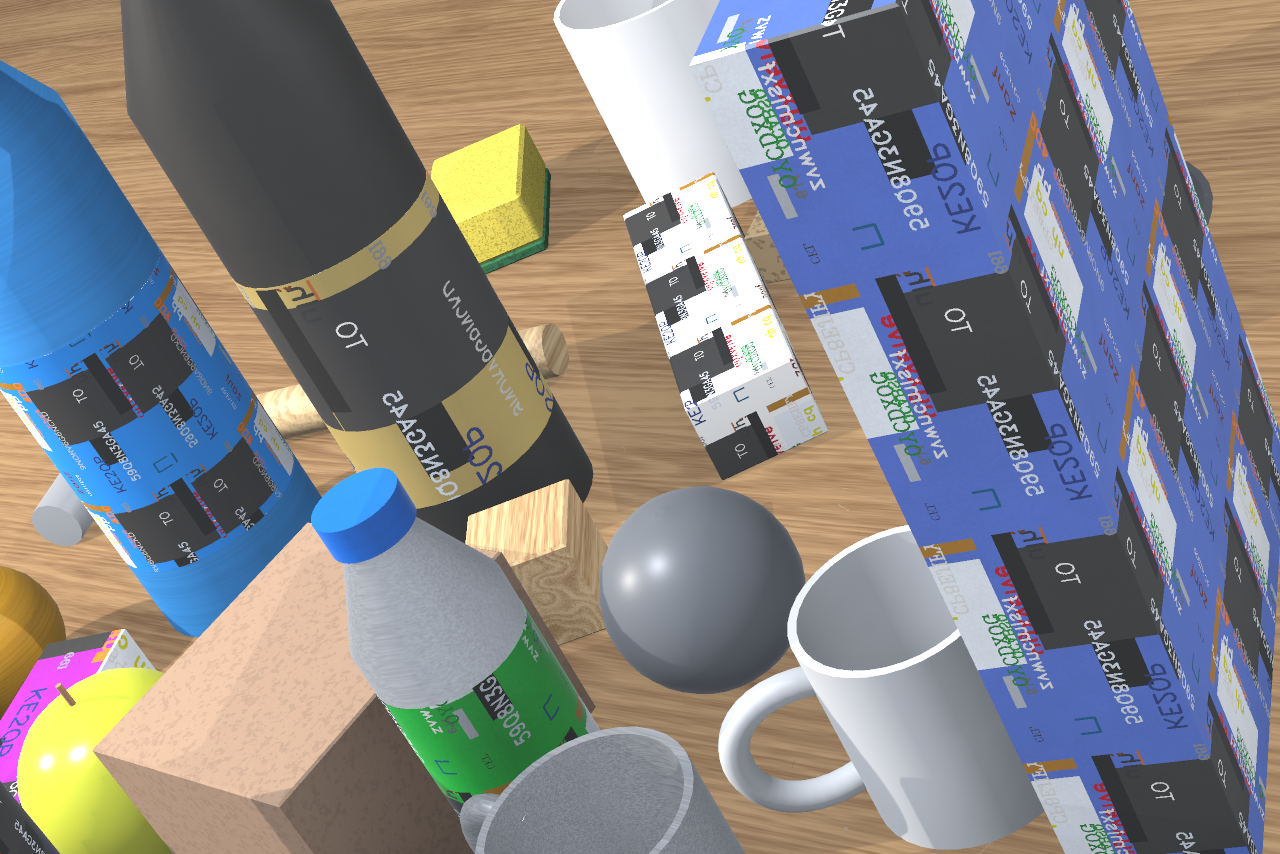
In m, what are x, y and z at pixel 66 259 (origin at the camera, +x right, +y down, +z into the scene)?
(-0.228, -0.067, 0.875)

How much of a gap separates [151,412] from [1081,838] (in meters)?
0.452

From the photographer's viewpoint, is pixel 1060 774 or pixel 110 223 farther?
pixel 110 223

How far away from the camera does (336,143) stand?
81.9 cm

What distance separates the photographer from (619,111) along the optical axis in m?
1.065

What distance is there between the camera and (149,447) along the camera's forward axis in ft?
3.004

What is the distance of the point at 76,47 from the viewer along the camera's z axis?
5.933 ft

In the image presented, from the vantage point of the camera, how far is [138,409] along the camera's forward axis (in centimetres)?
90.7

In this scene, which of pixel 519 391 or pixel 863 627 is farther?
pixel 519 391

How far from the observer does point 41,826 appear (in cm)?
81.8

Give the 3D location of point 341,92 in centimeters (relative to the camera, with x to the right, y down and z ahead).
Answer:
(-11.1, -12.5, 81.9)

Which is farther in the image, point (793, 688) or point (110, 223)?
point (110, 223)

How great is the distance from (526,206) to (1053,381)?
24.53 inches

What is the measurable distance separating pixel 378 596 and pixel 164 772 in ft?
0.424

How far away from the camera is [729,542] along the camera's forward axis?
2.450 feet

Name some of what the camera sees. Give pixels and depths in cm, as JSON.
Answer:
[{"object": "sponge", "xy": [498, 196], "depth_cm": 112.2}, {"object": "bottle", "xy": [445, 641], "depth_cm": 67.9}]

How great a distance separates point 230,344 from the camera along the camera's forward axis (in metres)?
1.209

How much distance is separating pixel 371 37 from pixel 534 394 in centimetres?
67.4
